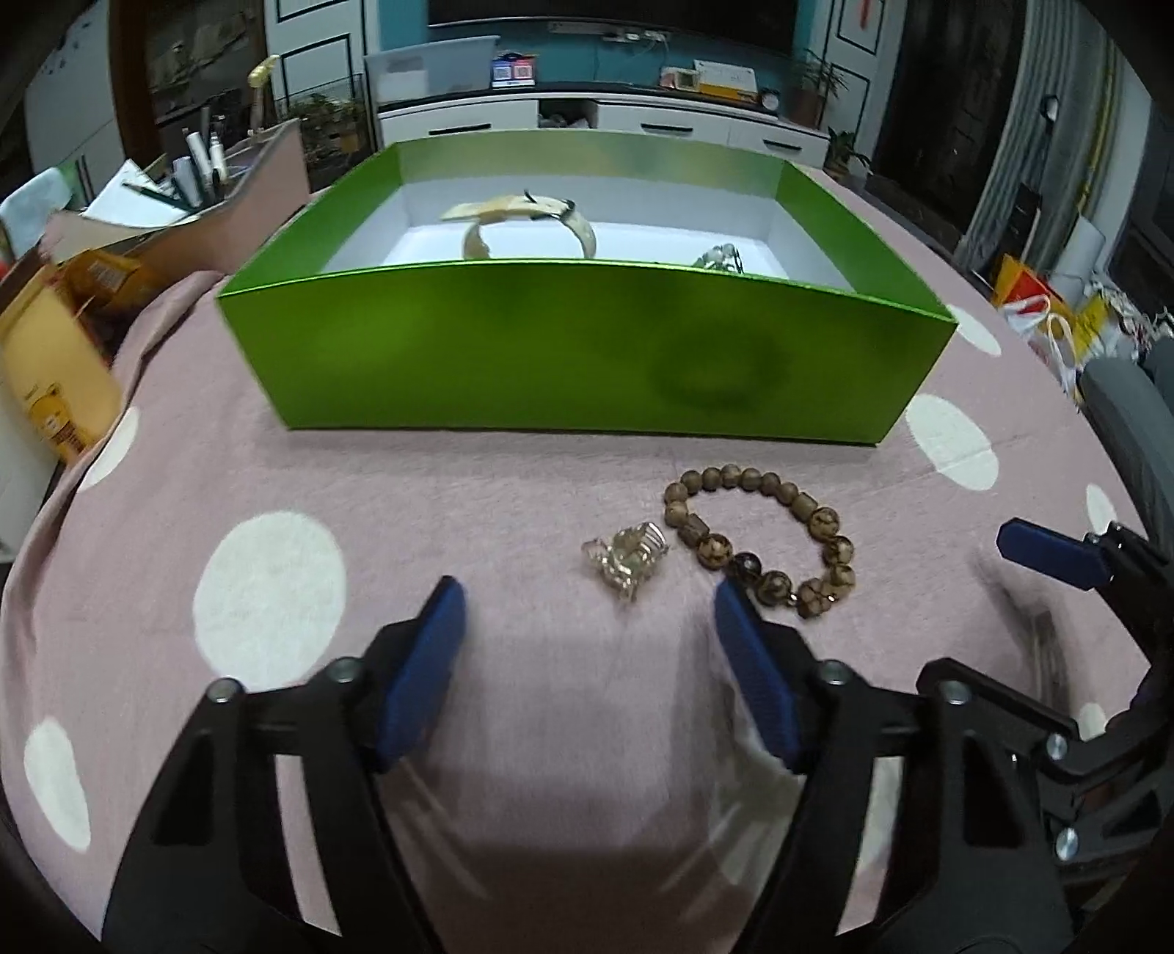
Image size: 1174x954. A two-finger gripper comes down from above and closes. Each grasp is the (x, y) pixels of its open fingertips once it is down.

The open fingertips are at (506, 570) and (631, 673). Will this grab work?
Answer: No

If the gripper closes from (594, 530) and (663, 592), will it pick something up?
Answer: Yes

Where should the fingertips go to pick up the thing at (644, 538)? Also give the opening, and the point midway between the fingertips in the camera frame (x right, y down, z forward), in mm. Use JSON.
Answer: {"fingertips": [[558, 539], [692, 578]], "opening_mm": 44, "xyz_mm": [12, 30, 140]}

